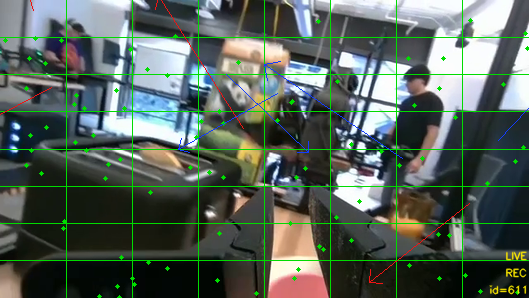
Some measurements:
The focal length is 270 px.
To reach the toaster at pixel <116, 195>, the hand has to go left.
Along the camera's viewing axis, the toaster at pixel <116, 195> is 29 cm out.
